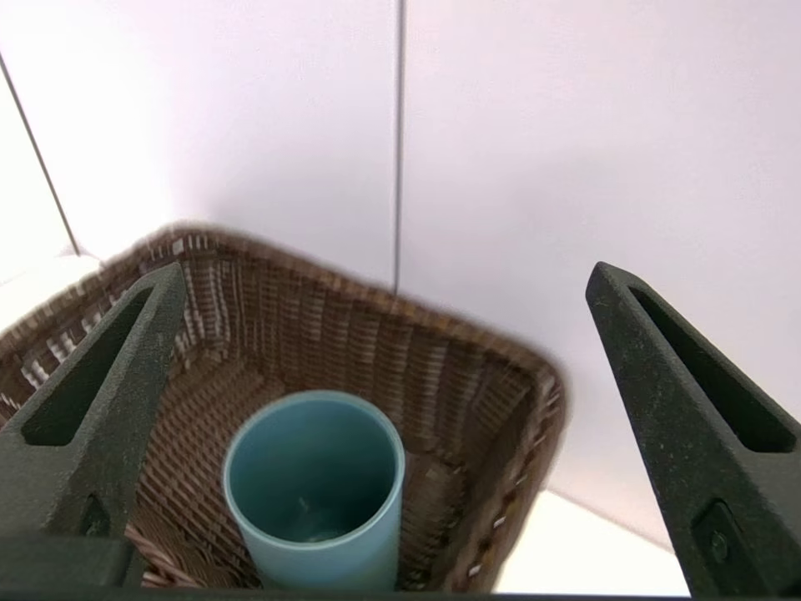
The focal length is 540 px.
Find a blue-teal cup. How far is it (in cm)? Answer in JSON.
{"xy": [312, 477], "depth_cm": 27.6}
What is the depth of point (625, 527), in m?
0.328
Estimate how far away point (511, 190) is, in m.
0.254
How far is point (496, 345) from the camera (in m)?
0.295
